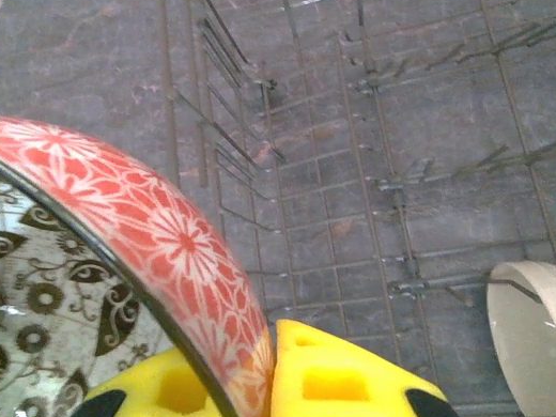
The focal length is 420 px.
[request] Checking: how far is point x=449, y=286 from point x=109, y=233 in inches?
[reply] ~14.6 inches.
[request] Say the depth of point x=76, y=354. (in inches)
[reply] ~4.8 inches.
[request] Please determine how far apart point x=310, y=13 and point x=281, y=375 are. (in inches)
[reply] ~18.1 inches.
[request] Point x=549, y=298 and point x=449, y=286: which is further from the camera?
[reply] Point x=449, y=286.
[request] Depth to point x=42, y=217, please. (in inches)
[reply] ~4.2 inches.
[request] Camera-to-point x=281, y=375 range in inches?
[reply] ~2.7 inches.
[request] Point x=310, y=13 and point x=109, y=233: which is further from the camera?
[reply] Point x=310, y=13.
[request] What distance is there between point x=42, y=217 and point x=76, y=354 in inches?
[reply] ~1.7 inches.
